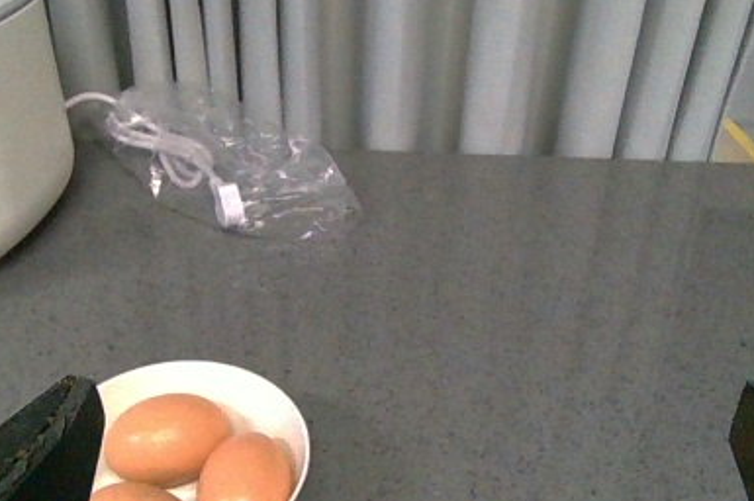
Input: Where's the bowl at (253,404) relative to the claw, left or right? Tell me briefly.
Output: It's left for the bowl at (253,404).
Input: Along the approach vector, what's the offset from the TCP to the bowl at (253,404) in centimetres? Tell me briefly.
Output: About 21.1 cm along the axis.
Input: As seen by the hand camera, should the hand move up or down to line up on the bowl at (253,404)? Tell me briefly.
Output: Go down.
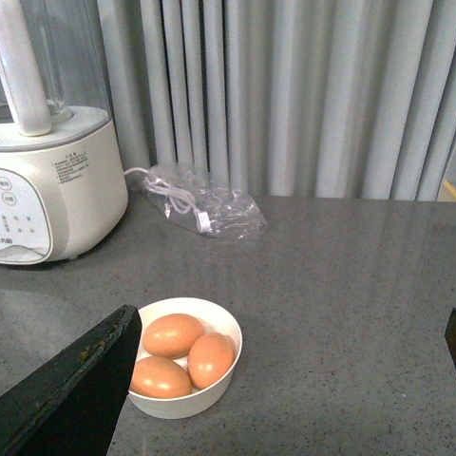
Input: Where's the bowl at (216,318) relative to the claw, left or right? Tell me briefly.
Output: It's left for the bowl at (216,318).
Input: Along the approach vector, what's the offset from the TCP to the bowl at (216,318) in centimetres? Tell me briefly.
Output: About 21.1 cm along the axis.
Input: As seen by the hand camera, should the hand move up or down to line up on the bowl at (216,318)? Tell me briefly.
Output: Go down.
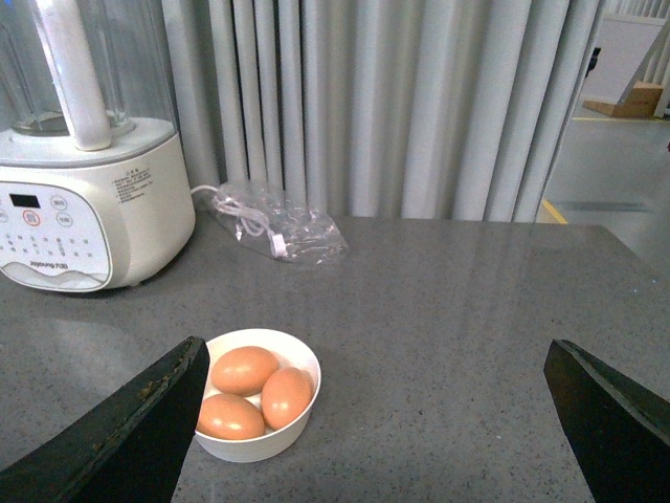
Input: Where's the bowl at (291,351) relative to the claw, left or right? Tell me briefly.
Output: It's left for the bowl at (291,351).
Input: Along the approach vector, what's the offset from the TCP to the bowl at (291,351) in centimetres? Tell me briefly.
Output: About 21.1 cm along the axis.
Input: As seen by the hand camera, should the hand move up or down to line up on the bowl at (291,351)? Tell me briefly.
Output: Go down.
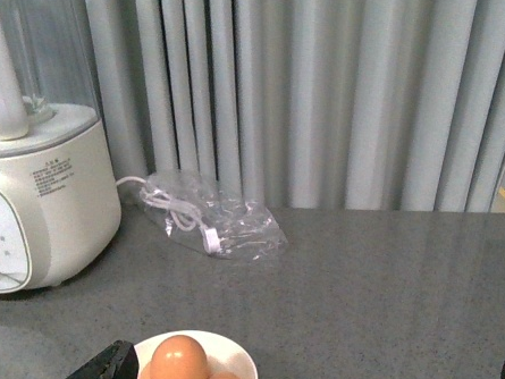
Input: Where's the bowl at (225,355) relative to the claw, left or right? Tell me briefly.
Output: It's left for the bowl at (225,355).
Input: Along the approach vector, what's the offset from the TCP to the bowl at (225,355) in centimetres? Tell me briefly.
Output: About 21.4 cm along the axis.
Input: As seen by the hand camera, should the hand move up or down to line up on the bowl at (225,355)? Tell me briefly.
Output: Go down.
